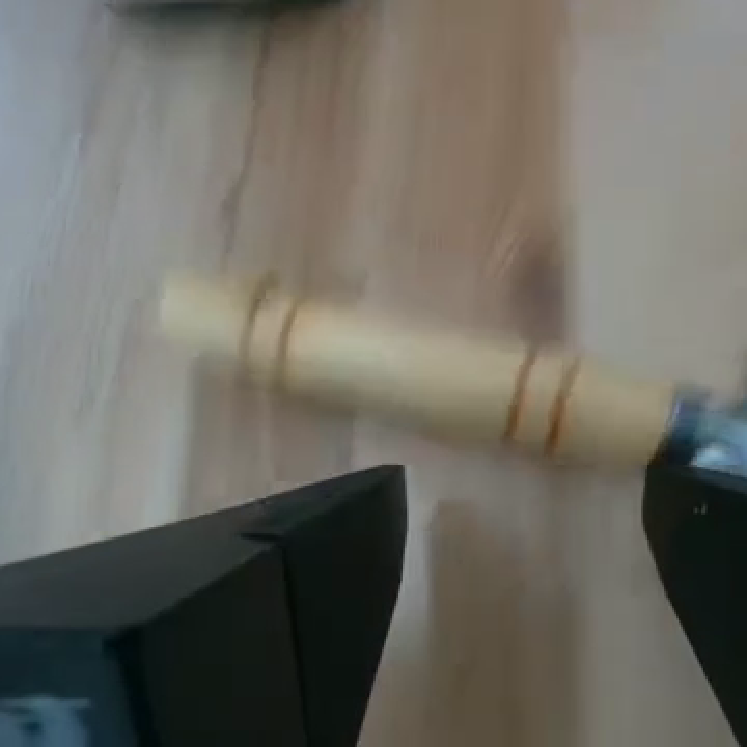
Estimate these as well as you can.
required lateral move for the trowel at (633,411):
right
gripper line to the trowel at (633,411), vertical (wrist cam) (cm; use signs: + is down):
-1.1
the trowel at (633,411) distance to camera (cm):
11.4
